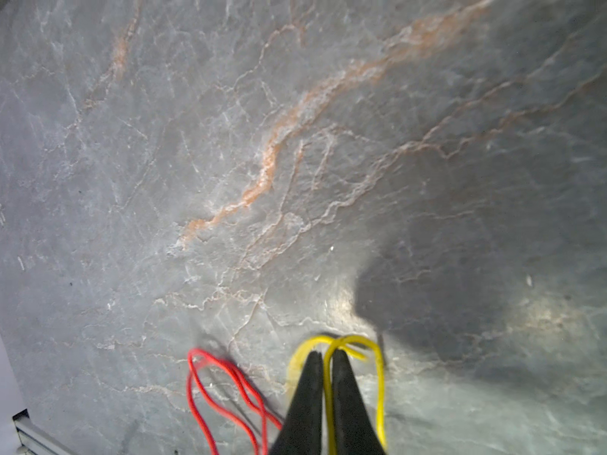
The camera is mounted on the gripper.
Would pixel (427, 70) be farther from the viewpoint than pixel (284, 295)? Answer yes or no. no
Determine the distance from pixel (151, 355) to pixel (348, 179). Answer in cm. 19.9
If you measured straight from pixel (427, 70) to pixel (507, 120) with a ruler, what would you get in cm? 2.9
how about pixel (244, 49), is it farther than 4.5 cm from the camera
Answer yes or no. yes
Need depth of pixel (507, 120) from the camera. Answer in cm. 7.1
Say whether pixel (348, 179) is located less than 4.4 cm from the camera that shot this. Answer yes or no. no
